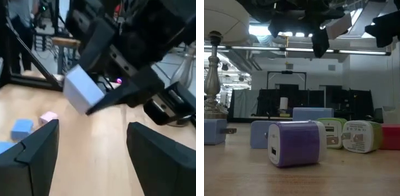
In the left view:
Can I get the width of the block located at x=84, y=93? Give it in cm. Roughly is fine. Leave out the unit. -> 3
